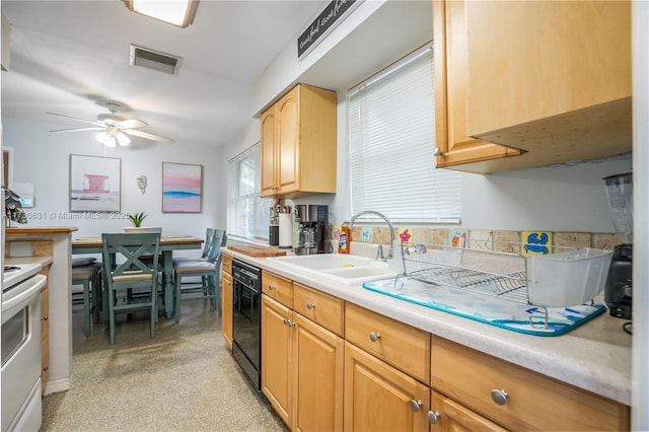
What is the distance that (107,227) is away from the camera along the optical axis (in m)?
4.43

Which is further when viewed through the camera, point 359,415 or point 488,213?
point 488,213

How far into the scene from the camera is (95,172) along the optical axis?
14.2 feet

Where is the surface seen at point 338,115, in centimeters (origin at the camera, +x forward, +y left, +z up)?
(233, -11, 79)

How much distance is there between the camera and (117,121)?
10.9 feet

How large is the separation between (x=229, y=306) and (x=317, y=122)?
163 centimetres

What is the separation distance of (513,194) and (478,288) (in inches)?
18.6

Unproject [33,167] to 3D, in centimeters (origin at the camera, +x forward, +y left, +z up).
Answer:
(400, 390, 65)

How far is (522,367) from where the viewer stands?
62 cm

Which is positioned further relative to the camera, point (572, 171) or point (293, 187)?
point (293, 187)

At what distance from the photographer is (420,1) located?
1299 mm

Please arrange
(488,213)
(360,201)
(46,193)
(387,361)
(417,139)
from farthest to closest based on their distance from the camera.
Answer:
(46,193) → (360,201) → (417,139) → (488,213) → (387,361)

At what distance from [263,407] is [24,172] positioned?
178 inches

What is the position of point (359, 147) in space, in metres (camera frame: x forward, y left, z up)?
(2.12, -0.25, 0.49)

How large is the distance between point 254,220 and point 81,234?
250 centimetres

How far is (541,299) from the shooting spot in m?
0.67

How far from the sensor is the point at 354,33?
156 centimetres

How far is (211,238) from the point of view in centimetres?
440

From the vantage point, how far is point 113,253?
9.45ft

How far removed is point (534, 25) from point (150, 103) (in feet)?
12.0

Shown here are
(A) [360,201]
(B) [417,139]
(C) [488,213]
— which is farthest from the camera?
(A) [360,201]

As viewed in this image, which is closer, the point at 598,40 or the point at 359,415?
the point at 598,40

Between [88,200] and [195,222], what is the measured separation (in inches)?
57.5
